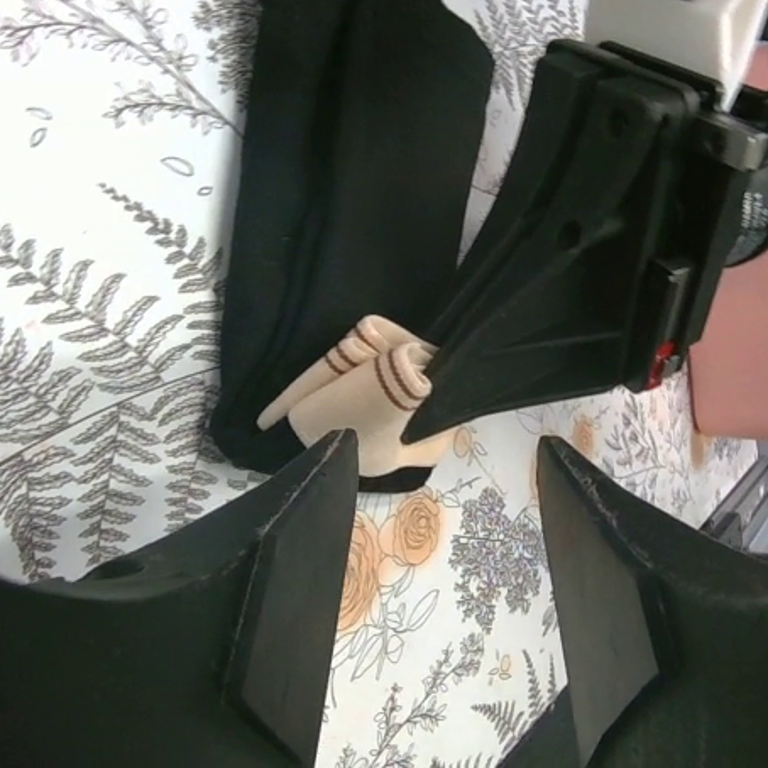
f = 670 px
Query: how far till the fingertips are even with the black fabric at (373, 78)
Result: 13.5 cm
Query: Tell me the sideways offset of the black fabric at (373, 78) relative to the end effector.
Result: 2.6 cm to the left
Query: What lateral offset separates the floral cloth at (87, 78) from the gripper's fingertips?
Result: 8.5 cm to the left
